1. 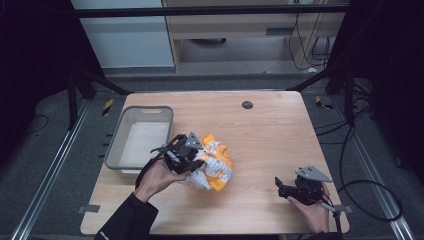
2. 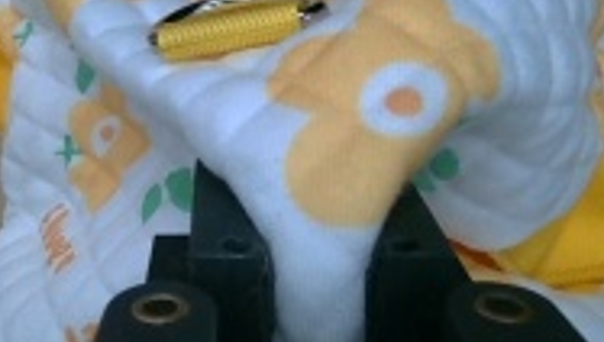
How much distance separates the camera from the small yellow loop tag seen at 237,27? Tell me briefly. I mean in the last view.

Roughly 91 mm.

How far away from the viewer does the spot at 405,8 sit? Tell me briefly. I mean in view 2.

About 88 mm.

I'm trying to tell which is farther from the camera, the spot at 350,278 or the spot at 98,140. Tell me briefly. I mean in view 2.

The spot at 98,140, by depth.

